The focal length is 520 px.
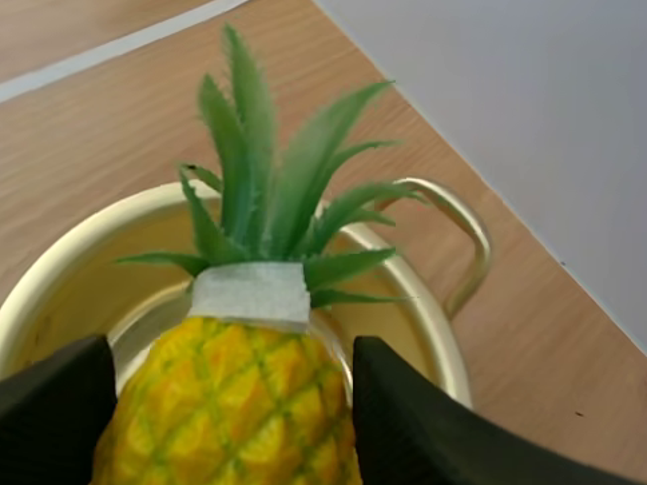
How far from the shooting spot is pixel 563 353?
284 millimetres

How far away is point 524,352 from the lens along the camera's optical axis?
0.279 metres

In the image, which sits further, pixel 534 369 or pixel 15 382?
pixel 534 369

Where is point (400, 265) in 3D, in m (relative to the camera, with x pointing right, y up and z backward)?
(0.028, -0.008, -0.197)

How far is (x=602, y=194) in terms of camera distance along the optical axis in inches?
10.31

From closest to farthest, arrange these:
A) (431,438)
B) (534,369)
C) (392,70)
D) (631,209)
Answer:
(431,438), (631,209), (534,369), (392,70)

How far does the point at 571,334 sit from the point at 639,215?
2.92 inches

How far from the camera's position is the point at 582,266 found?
0.296 metres

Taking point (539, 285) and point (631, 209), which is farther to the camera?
point (539, 285)

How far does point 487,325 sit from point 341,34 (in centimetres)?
20.9

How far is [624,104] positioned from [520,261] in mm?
102

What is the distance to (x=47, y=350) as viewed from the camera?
182 mm

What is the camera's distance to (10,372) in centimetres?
15.8

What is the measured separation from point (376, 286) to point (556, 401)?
13.6 centimetres

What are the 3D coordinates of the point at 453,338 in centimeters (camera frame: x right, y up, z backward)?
(4.6, -3.4, -19.1)

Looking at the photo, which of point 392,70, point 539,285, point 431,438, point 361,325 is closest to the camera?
point 431,438

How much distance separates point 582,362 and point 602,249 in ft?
0.200

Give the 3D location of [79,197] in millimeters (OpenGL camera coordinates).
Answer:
(-125, 23, -257)

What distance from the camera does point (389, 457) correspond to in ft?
0.296

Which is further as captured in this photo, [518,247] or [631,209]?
[518,247]

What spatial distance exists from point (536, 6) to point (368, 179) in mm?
120

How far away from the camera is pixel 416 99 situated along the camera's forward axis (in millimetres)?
327

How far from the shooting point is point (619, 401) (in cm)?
28.0
